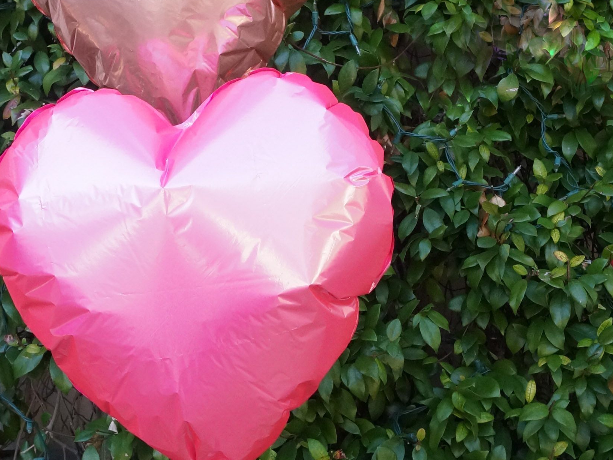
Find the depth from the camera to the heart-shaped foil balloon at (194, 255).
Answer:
About 91.9 cm
